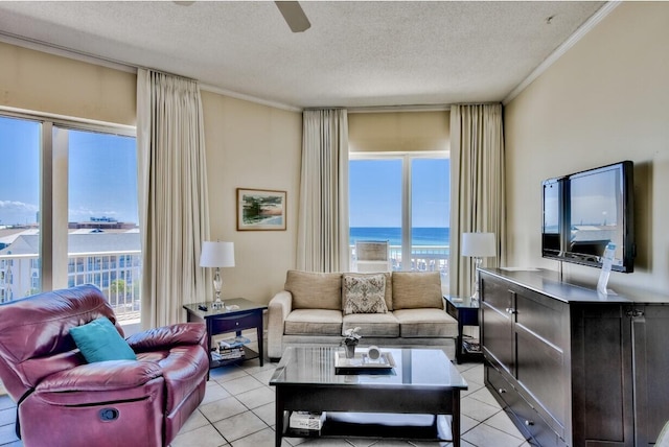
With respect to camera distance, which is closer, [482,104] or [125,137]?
[125,137]

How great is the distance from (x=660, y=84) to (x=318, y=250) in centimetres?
346

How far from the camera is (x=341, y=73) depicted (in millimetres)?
3559

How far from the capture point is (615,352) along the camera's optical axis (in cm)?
172

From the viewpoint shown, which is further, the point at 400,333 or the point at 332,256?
the point at 332,256

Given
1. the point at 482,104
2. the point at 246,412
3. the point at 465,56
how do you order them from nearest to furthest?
the point at 246,412, the point at 465,56, the point at 482,104

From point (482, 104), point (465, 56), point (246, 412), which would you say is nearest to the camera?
point (246, 412)

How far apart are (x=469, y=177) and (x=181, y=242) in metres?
3.41

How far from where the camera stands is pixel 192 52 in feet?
10.3

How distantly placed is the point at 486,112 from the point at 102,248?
4.51m

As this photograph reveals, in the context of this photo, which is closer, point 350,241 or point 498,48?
point 498,48

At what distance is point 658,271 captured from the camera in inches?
79.0

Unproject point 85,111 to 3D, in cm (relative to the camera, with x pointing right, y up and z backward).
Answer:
(-225, 101, -322)

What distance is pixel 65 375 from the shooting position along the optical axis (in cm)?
192

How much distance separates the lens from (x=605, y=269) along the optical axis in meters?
1.92

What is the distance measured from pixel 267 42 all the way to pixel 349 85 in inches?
45.2

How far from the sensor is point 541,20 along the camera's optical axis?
2.61m

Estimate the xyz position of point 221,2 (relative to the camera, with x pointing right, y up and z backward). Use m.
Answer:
(-0.77, 1.50, -2.42)

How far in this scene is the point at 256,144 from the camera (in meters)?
4.36

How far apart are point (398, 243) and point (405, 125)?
1.54 metres

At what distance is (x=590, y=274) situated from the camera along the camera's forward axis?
104 inches

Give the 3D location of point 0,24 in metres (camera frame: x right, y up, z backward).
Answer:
(-2.51, 1.50, -2.68)

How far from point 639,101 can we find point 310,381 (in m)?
2.61
